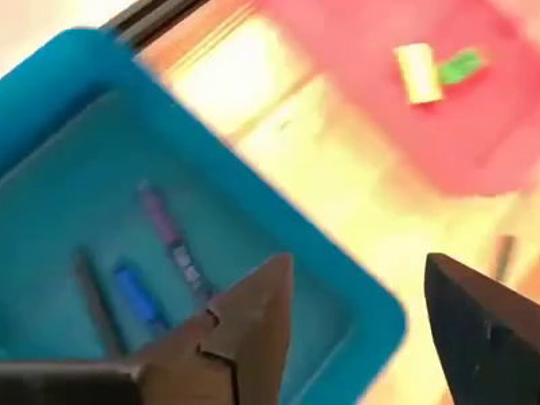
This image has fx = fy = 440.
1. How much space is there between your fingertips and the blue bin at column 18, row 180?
The fingertips are 10.5 in from the blue bin.
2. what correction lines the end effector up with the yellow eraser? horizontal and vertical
Slide 2.3 in to the right and 1.8 in up.
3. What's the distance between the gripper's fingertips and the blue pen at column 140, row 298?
It's 8.4 in.
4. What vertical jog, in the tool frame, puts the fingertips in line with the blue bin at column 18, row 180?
The up/down move of the end effector in its own frame that lines it up with the blue bin at column 18, row 180 is 1.1 in down.
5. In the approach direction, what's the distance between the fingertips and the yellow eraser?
The yellow eraser is 10.6 in ahead.
